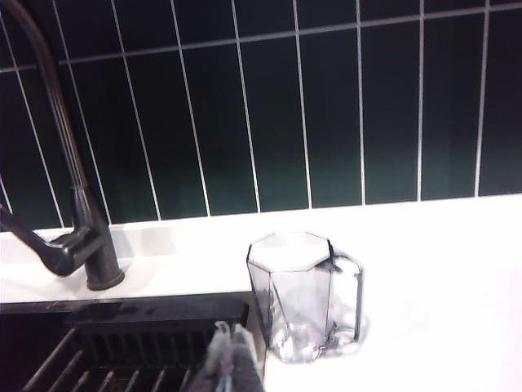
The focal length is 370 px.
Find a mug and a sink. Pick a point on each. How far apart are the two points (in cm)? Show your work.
Mug: pixel (297, 294), depth ≈ 31.5 cm
Sink: pixel (121, 342), depth ≈ 43.6 cm
Difference across the image ≈ 21.4 cm
Depth difference = 43.6 - 31.5 = 12.1 cm
Total distance = √(difference across the image² + depth difference²) = √(21.4² + 12.1²) = 24.6 cm
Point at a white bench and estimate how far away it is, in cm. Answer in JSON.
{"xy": [441, 278], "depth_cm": 44.8}
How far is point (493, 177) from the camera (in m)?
0.52
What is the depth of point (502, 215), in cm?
51.8
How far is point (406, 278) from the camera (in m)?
0.46
